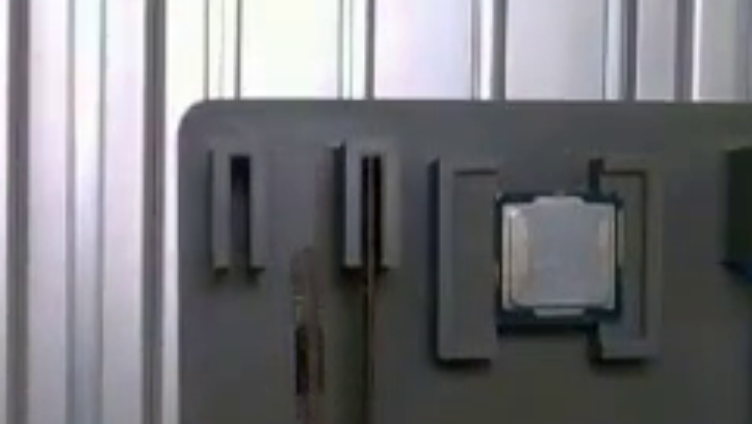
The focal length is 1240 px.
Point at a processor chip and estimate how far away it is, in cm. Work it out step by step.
Location: (560, 238)
Endpoints: (560, 197), (560, 322)
Apparent size = 322 − 197 = 125 px
Actual size ≈ 3.5 cm
Depth = focal length × actual size ÷ apparent size = 1240 × 3.5 ÷ 125 = 34.7 cm
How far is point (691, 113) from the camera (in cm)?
35.6
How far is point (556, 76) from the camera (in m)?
0.362
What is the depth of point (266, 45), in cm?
35.9
